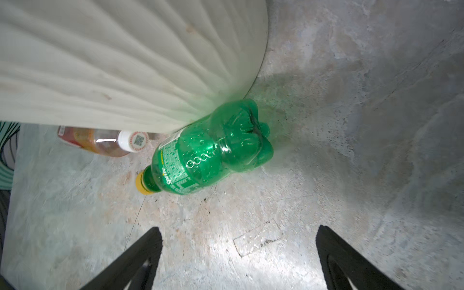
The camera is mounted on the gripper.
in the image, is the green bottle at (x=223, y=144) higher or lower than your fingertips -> Higher
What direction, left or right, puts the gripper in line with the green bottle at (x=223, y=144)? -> Left
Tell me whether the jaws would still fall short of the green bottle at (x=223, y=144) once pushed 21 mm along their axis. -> Yes
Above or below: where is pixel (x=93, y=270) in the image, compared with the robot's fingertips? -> Below
